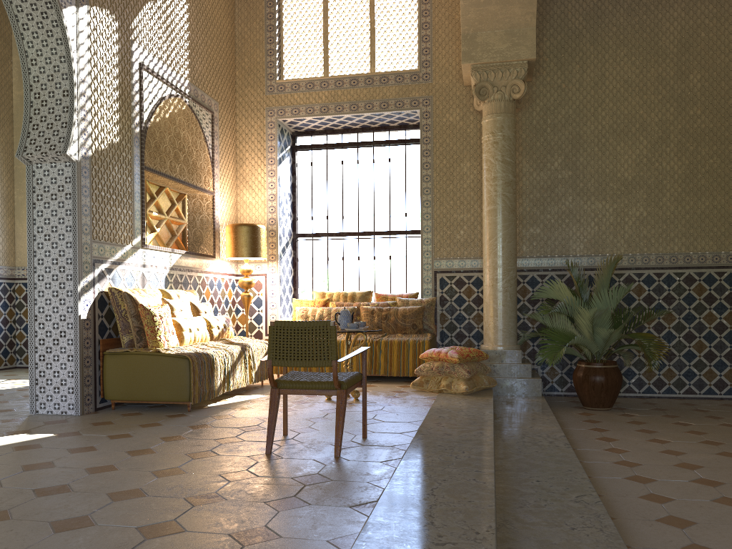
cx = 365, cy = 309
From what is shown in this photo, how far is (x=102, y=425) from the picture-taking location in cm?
712

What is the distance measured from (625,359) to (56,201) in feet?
30.6

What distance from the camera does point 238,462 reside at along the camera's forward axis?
5407 millimetres

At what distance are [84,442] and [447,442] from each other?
3.58 m

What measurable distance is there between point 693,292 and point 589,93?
396 centimetres

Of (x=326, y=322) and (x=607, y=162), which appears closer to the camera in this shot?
(x=326, y=322)

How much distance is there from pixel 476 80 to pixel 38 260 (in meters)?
7.34

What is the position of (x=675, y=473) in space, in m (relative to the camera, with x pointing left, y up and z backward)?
(-3.08, -1.63, -6.31)

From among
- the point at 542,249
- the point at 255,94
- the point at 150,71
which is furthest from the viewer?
the point at 255,94

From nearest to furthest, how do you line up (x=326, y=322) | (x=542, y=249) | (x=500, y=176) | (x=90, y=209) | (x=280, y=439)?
(x=326, y=322) → (x=280, y=439) → (x=90, y=209) → (x=500, y=176) → (x=542, y=249)

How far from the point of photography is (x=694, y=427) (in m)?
8.61

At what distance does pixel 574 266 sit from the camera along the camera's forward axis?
1043 cm

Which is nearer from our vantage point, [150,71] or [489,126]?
[150,71]

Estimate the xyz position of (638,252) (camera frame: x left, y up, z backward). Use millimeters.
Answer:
(-4809, 1008, -11161)

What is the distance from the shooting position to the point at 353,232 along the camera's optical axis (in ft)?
43.1

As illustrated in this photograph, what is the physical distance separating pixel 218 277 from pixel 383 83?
189 inches

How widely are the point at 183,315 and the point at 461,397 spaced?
13.7ft

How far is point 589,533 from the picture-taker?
4.21m

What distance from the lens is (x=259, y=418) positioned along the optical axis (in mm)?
7493

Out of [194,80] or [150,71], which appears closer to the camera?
[150,71]

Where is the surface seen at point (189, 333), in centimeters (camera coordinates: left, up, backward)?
(248, -33, -891)

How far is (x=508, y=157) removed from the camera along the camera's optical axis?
1071 cm

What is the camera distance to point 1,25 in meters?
13.3
